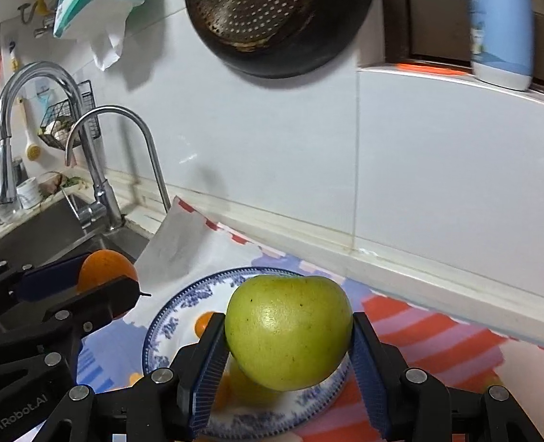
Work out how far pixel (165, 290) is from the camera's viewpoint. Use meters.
0.383
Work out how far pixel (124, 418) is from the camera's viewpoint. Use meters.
0.060
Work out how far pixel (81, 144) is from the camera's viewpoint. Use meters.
0.478
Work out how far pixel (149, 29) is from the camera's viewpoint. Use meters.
0.372
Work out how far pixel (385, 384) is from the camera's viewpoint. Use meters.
0.069
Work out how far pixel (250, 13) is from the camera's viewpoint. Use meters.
0.226
